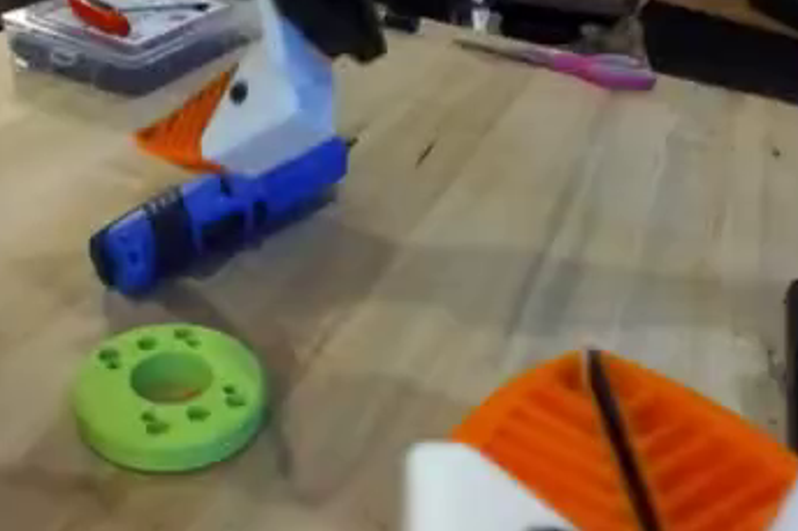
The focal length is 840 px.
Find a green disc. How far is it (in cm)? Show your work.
Pixel: (168, 390)
Edge pixels: (73, 398), (265, 398)
Span in the image = 265 - 73 = 192 px
Real span ≈ 8.5 cm
Depth = focal length · real span / span in the image = 840 · 8.5 / 192 = 37.2 cm
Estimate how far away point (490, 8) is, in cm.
142.7
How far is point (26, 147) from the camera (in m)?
0.601
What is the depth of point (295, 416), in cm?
41.1
